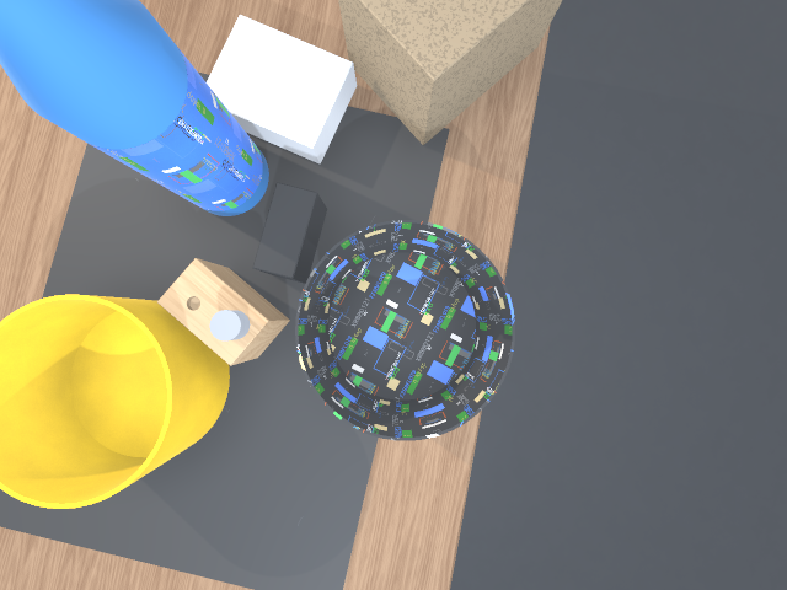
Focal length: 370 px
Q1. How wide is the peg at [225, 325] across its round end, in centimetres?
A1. 2

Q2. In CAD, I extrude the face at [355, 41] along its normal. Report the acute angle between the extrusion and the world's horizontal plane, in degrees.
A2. 0

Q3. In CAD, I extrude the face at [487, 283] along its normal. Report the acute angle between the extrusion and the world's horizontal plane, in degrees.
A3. 1

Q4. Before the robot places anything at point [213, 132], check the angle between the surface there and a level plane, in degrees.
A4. 90

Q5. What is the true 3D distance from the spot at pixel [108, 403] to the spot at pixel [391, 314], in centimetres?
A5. 23

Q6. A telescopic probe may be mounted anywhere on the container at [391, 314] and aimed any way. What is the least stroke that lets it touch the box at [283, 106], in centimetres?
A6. 8

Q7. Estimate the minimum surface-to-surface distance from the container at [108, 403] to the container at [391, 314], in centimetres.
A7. 8

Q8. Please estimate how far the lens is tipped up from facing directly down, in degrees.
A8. 4

